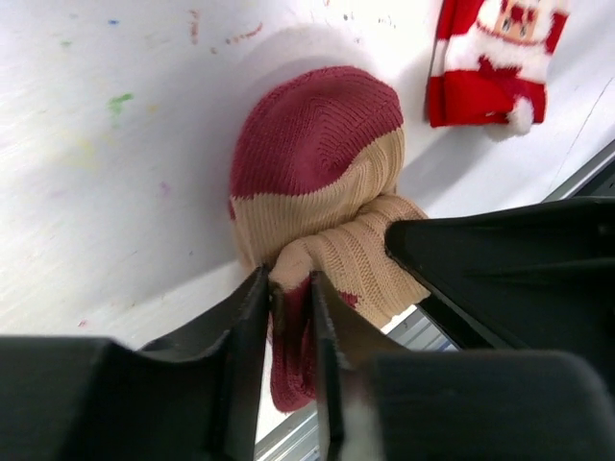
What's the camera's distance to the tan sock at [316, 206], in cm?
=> approximately 14.7 cm
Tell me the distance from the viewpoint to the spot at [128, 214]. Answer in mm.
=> approximately 125 mm
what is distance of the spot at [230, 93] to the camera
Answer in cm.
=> approximately 12.4 cm
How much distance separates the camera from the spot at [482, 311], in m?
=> approximately 0.127 m
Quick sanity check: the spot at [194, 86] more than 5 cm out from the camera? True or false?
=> true
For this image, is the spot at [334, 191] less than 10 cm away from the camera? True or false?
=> false
